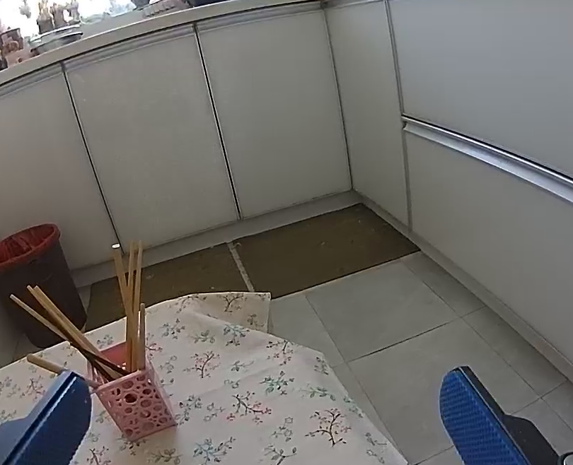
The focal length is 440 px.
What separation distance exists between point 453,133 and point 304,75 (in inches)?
23.84

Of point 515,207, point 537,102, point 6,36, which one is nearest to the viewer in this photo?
point 537,102

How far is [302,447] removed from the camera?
43.4 cm

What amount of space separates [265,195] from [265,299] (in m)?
0.682

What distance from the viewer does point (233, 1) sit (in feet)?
3.730

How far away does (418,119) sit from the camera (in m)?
0.967

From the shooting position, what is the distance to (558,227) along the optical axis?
0.621m

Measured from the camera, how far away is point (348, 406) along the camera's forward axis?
1.636ft

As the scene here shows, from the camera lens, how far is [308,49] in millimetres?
1271

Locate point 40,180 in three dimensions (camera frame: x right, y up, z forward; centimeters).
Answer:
(-74.9, 16.8, 118.1)

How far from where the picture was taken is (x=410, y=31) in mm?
862

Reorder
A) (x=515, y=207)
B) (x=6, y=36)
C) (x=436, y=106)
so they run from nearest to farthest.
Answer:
(x=515, y=207) → (x=436, y=106) → (x=6, y=36)

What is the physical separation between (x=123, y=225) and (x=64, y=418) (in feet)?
4.341

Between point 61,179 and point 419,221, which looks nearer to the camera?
point 419,221

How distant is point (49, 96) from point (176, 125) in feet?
1.307

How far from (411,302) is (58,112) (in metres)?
1.111

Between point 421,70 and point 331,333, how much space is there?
63.2 centimetres

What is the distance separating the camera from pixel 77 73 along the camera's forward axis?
1098 mm

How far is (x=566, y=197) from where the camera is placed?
58.4 centimetres

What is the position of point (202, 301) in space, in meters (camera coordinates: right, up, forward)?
(-0.145, -0.119, 0.741)

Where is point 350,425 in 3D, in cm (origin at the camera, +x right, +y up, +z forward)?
(7.4, -21.6, 45.4)

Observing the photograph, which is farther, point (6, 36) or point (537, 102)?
point (6, 36)

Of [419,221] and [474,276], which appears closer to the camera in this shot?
[474,276]
